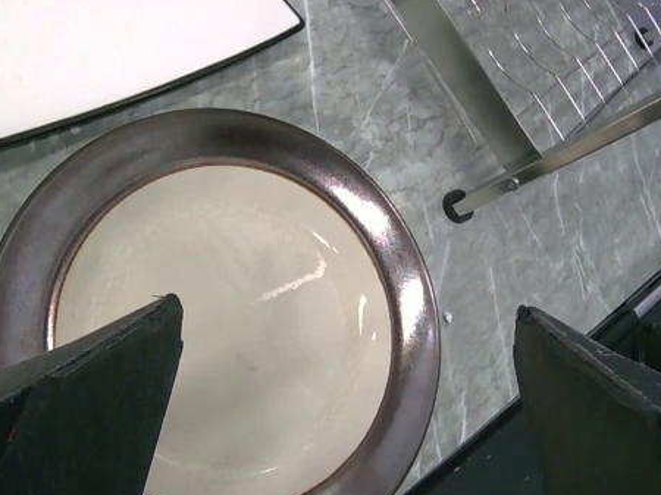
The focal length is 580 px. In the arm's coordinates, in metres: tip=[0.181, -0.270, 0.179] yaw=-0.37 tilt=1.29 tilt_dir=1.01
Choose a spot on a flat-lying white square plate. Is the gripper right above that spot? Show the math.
Flat-lying white square plate: pixel (56, 8)
Going straight down, the gripper lands at: (171, 380)
Error right in the picture ≈ -0.084 m
Error up in the picture ≈ 0.170 m
Picture right, in the arm's axes = (cos(yaw), sin(yaw)) = (cos(-0.37), sin(-0.37)) = (0.932, -0.362)
Picture up, in the arm's axes = (-sin(yaw), cos(yaw)) = (0.362, 0.932)
Move = error right × picture right + error up × picture up = -0.084 × (0.932, -0.362) + 0.170 × (0.362, 0.932) = (-0.017, 0.189) m
Target = tip + move = (0.181, -0.270) + (-0.017, 0.189) = (0.164, -0.081) m
Distance to move = √((-0.017)² + 0.189²) = 0.190 m
Lined up (within 0.02 m)? 0.190 ≥ 0.02, so no
